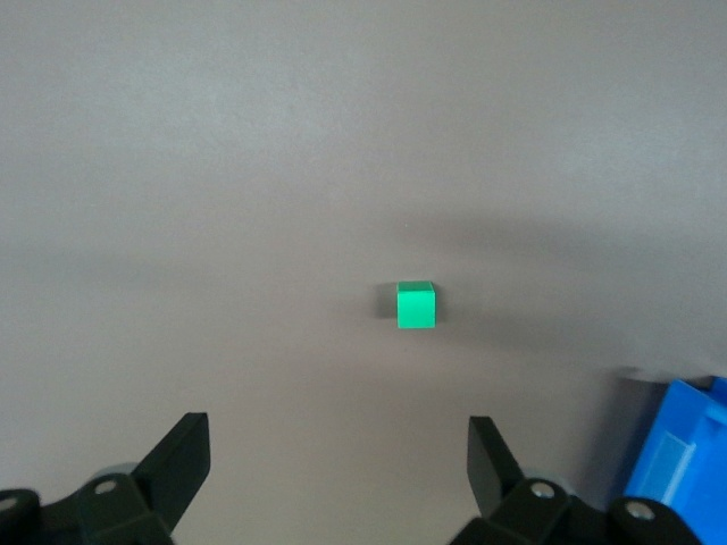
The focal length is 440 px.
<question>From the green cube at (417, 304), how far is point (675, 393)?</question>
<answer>Roughly 262 mm.</answer>
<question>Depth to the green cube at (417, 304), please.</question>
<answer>Roughly 396 mm from the viewpoint.</answer>
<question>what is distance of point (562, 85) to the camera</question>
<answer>378 mm from the camera.</answer>
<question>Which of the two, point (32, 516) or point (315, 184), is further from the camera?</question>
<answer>Point (315, 184) is farther.</answer>
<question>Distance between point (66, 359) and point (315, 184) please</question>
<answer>My estimate is 324 mm.</answer>
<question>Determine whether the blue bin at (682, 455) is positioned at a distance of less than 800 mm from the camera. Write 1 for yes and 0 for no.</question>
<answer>1</answer>
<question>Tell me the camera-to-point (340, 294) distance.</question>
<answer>432 mm.</answer>
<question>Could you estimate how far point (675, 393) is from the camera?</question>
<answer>413 mm or so.</answer>
